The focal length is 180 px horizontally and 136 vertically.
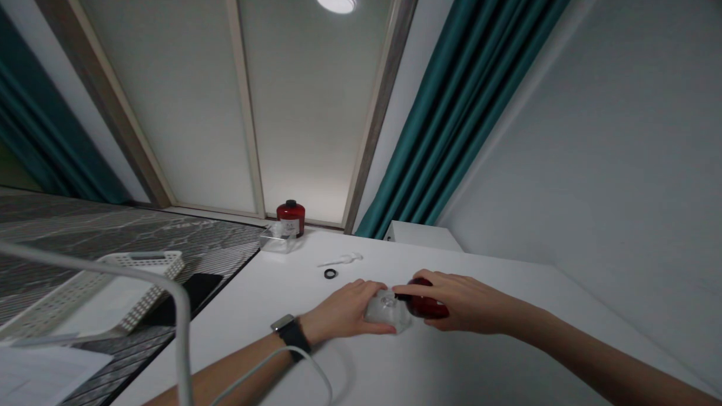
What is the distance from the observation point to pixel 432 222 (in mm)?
1368

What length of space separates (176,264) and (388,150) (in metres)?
1.123

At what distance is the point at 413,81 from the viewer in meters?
0.896

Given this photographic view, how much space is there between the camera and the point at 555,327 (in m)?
0.197

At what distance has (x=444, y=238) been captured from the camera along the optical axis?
1.205 metres

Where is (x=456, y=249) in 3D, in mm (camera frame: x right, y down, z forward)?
(598, 385, 1135)

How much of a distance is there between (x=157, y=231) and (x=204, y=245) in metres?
0.233

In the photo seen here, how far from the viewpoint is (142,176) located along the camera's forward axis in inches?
62.12

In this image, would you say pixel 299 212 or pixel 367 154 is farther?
pixel 367 154

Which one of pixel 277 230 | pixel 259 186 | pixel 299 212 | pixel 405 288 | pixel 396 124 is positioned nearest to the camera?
pixel 405 288

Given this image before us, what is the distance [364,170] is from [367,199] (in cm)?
27.6

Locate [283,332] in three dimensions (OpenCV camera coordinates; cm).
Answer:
(-10.7, 23.7, 24.3)

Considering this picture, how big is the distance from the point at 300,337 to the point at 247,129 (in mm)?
1517

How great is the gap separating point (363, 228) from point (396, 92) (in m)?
1.156

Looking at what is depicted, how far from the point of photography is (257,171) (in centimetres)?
150.7

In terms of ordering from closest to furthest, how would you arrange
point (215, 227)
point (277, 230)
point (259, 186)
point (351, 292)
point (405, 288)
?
point (405, 288) < point (351, 292) < point (277, 230) < point (215, 227) < point (259, 186)

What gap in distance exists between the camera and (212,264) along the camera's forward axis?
2.027 ft

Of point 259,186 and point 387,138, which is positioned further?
point 259,186

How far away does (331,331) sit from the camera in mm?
258

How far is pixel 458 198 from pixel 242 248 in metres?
1.299

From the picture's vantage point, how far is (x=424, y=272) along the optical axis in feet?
0.994

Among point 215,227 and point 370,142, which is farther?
point 370,142

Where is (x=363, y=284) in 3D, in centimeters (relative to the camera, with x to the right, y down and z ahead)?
(0.5, 20.4, 33.8)
